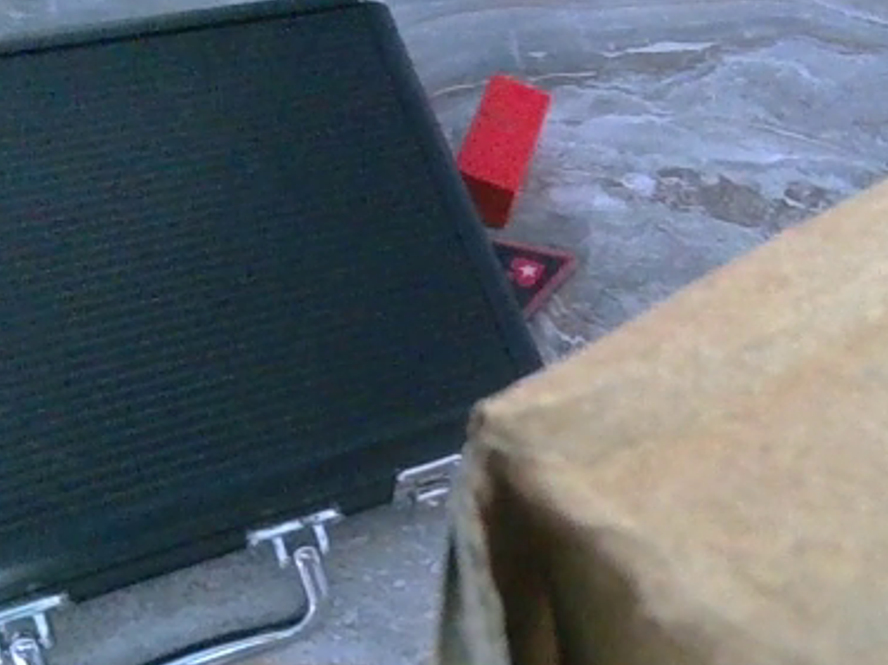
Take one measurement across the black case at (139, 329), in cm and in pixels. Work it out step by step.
Physical size ≈ 20.6 cm
Edges: (95, 29), (175, 569)
Apparent size = √((175 - 95)² + (569 - 29)²) = 546 px
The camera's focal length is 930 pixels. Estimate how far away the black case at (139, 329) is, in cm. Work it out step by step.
Distance = focal length × physical size / apparent size = 930 × 20.6 / 546 = 35.1 cm
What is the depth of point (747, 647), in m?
0.06
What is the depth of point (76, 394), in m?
0.30
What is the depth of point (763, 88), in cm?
50.5
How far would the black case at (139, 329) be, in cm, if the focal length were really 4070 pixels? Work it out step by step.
Distance = focal length × physical size / apparent size = 4070 × 20.6 / 546 = 153.6 cm
